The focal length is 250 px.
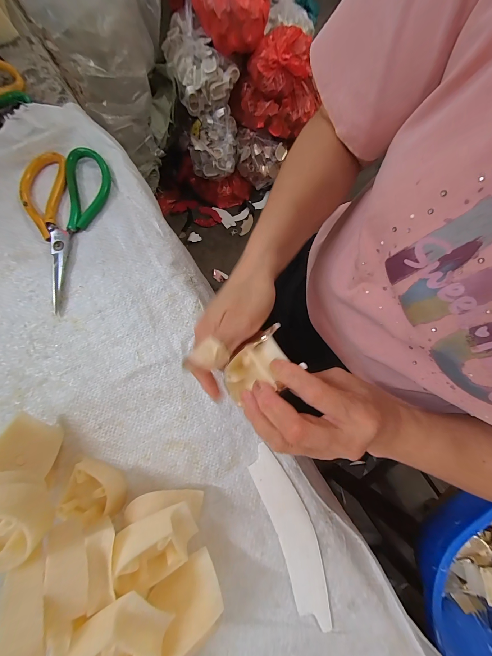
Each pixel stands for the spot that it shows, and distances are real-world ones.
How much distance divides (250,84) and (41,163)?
0.83 m

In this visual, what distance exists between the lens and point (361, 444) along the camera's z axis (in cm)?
16.4

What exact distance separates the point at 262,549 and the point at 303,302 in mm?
294

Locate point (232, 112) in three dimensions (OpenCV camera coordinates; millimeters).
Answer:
(-47, -766, 884)

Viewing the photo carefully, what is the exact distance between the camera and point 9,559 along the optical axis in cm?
15.9

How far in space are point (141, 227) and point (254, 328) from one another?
0.658 ft

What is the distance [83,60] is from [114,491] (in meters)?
0.92

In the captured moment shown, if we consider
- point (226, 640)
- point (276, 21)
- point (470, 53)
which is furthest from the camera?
point (276, 21)

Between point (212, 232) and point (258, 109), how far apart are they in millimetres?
437

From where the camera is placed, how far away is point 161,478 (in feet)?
0.81

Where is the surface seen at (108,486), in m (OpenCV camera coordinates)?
(-0.126, 0.145, 0.227)

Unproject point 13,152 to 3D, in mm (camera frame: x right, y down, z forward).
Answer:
(-271, -204, 290)

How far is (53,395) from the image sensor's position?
0.26m

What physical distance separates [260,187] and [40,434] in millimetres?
1066

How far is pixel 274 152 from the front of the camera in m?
0.93

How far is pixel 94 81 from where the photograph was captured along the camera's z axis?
0.63 meters

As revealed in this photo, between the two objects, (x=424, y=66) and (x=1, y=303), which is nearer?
(x=424, y=66)

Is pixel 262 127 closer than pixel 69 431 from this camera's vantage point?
No

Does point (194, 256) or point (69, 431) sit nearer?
point (69, 431)

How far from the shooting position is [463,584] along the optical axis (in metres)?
0.37

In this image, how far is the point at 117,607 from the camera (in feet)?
0.53

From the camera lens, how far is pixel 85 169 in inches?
11.94

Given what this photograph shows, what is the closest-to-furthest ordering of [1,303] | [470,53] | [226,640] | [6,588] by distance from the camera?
[470,53] < [6,588] < [226,640] < [1,303]
